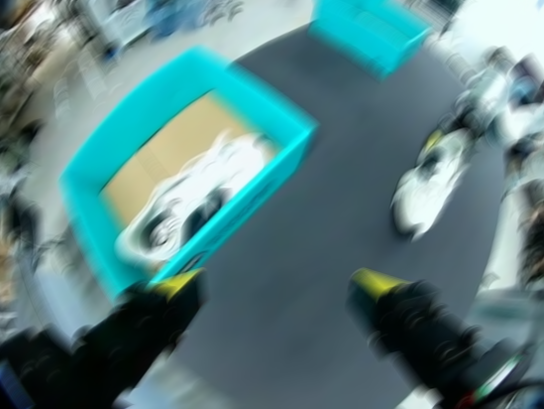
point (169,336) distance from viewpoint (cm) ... 7.2
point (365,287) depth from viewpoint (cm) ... 9.7
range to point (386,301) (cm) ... 7.4
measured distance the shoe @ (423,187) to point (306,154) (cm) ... 25.3
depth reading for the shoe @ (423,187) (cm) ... 33.7
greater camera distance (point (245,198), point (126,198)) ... point (126,198)
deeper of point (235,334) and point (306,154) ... point (306,154)
